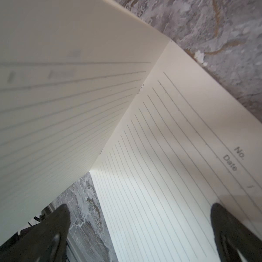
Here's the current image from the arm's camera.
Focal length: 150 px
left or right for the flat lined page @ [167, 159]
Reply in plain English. Right, no doubt.
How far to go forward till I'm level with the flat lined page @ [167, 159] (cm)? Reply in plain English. 4.0 cm more.
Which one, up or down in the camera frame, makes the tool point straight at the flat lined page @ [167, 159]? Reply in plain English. Shift up.
